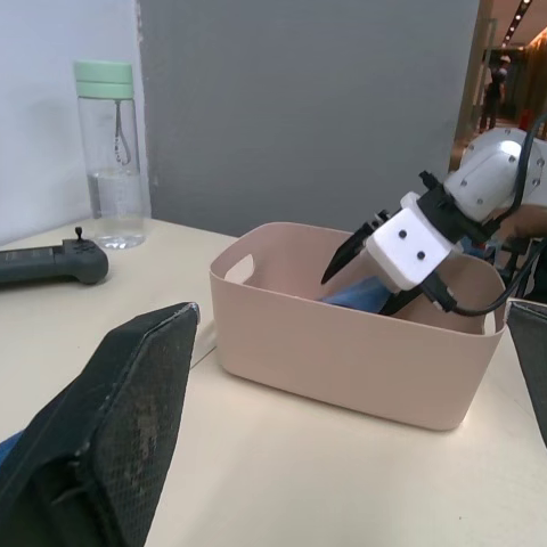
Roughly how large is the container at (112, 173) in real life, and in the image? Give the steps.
Real span ~ 23.8 cm
Edge pixels: (102, 61), (119, 247)
Span in pixels = sqrt((119 - 102)**2 + (247 - 61)**2) = 187 px
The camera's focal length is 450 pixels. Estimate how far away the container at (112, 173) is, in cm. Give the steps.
Depth = focal length * real span / span in pixels = 450 * 23.8 / 187 = 57.3 cm
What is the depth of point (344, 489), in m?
0.285
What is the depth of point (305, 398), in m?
0.366
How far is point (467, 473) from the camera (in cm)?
30.3
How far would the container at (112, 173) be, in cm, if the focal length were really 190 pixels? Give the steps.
Depth = focal length * real span / span in pixels = 190 * 23.8 / 187 = 24.2 cm
